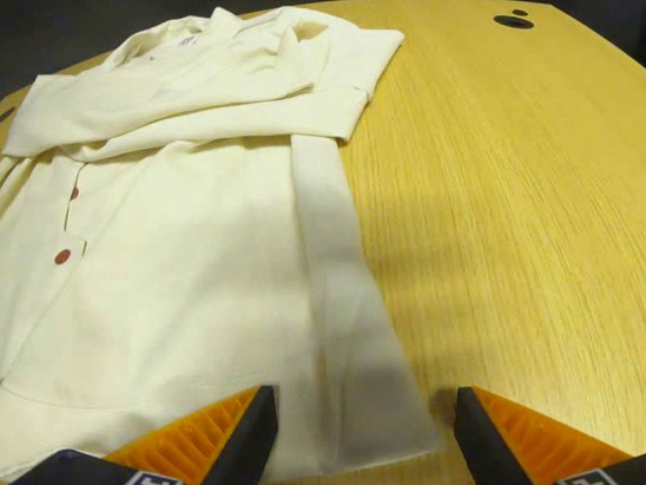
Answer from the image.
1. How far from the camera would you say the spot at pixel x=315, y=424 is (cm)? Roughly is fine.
Close to 15 centimetres.
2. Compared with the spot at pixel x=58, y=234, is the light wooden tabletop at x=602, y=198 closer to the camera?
Yes
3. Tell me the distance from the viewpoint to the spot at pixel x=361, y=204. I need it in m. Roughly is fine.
Looks like 0.22 metres.
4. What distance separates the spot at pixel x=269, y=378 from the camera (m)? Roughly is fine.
I'd estimate 0.16 metres.
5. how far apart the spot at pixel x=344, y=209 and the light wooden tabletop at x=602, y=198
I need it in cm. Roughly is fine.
Estimated: 17 centimetres.
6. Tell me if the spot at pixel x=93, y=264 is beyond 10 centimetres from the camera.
Yes
